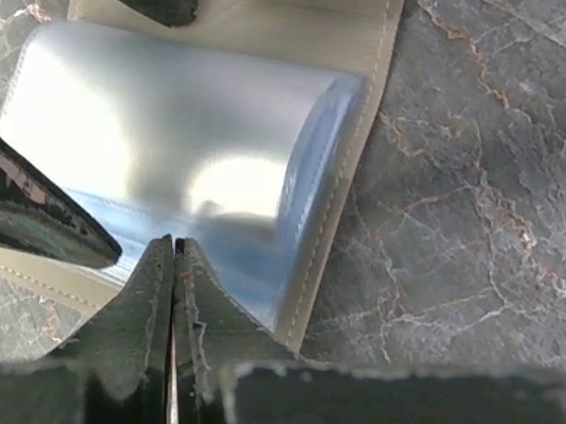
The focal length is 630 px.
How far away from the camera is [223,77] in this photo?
16.8 centimetres

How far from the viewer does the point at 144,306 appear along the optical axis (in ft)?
0.319

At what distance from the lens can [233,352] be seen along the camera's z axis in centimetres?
8.2

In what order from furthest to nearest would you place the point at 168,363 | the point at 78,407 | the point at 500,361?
the point at 500,361 → the point at 168,363 → the point at 78,407

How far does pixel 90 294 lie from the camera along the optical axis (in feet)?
0.618

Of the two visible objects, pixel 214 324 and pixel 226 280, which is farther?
pixel 226 280

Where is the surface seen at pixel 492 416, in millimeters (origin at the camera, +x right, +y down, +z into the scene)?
(10, 10, 34)

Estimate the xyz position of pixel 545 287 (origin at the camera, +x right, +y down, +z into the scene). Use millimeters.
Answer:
(59, 17, 156)

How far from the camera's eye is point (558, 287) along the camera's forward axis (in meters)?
0.155

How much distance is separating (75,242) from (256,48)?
0.080m

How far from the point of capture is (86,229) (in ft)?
0.436

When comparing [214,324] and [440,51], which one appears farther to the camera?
[440,51]

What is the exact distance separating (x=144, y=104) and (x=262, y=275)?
57 millimetres

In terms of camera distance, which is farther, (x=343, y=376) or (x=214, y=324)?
(x=214, y=324)

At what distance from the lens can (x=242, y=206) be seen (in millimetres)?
157

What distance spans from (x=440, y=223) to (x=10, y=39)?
153 mm

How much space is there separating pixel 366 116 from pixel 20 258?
12.0cm

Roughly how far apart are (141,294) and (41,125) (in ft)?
0.324

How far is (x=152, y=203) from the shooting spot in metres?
0.166

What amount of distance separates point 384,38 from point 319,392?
0.144 metres

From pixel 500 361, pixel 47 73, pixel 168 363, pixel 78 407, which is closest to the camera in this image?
pixel 78 407

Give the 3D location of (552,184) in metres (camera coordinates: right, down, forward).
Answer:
(0.061, -0.007, 0.156)

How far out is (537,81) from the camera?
6.21 inches
